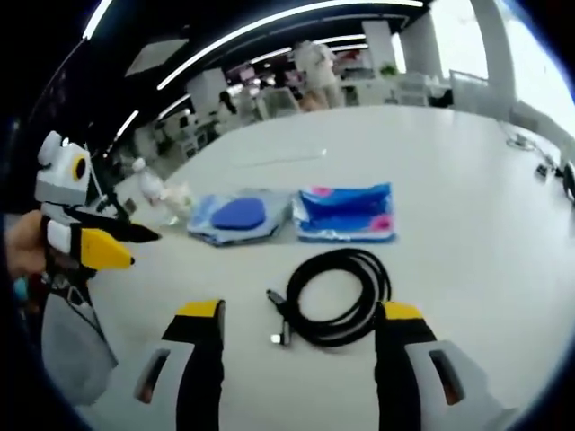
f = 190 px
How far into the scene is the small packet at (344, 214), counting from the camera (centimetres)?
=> 25.3
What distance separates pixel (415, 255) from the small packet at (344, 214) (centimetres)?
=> 10.9
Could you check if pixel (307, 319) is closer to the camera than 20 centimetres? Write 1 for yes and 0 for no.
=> 1
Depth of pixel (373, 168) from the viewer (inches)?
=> 13.5
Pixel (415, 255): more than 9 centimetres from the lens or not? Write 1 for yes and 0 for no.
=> 1
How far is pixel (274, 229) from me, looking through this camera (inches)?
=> 10.1
